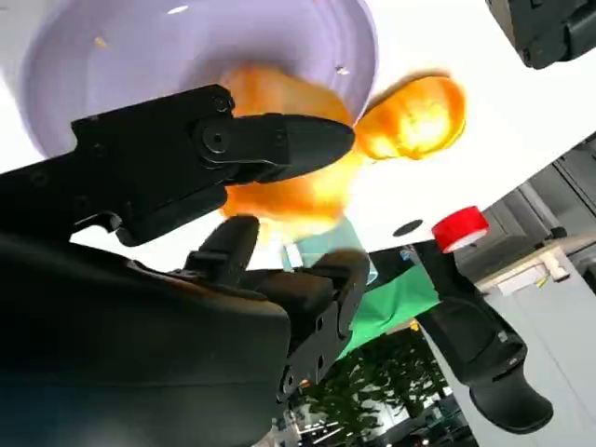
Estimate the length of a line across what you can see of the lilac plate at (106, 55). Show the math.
True span ≈ 18.2 cm
Opposite edges: (21, 82), (375, 39)
Apparent span = √((375 − 21)² + (82 − 39)²) = 357 px
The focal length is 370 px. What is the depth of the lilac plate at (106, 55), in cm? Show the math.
Depth = focal length × true span ÷ apparent span = 370 × 18.2 ÷ 357 = 18.9 cm
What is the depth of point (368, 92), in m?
0.247
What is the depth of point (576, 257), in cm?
201.0
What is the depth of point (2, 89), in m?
0.182
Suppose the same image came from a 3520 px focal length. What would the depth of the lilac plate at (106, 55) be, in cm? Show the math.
Depth = focal length × true span ÷ apparent span = 3520 × 18.2 ÷ 357 = 179.5 cm
